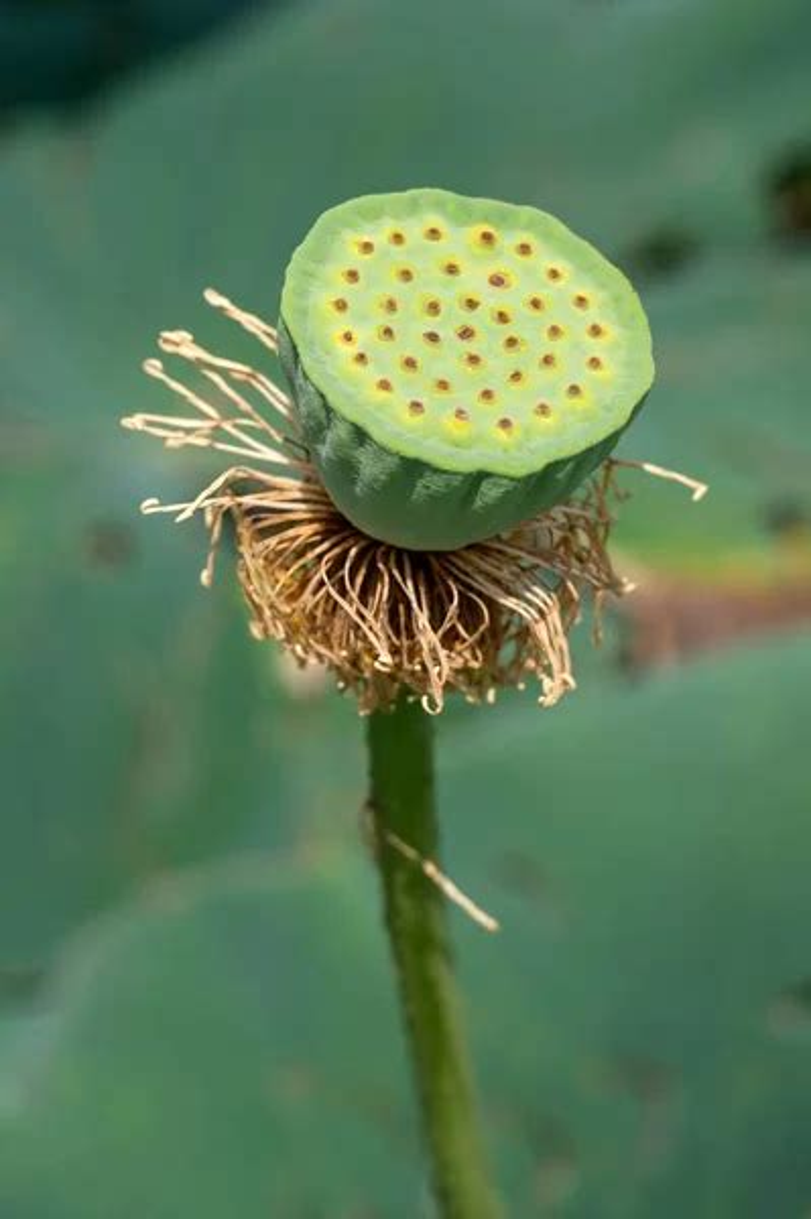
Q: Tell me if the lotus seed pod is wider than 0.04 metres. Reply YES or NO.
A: YES
